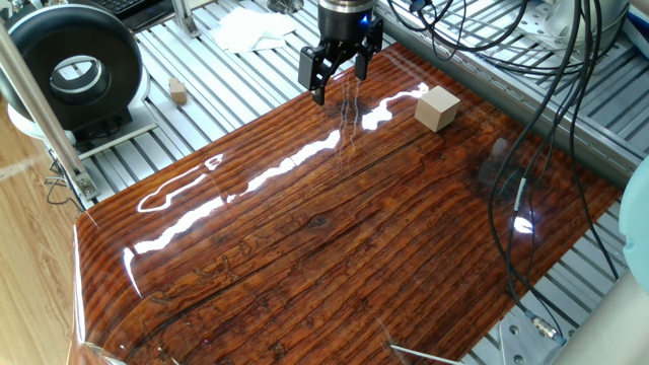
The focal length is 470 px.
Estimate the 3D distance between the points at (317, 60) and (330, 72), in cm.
3.4
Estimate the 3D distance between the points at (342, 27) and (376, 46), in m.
0.116
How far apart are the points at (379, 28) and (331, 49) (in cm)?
9.5
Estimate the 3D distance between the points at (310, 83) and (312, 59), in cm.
4.0
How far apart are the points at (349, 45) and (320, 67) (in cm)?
5.1
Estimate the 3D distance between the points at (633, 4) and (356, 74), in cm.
43.9
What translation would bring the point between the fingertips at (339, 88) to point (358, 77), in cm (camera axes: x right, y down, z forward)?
3.2, -2.1, 1.6
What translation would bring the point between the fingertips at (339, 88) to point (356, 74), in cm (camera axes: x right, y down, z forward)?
2.8, -2.6, 1.6
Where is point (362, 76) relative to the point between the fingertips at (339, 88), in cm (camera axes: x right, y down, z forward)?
3.8, -2.1, 0.7
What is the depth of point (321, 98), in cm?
71.0
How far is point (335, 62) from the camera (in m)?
0.665
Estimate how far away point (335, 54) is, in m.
0.663
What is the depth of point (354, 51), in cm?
68.9
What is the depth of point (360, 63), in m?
0.738
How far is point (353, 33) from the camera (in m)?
0.625
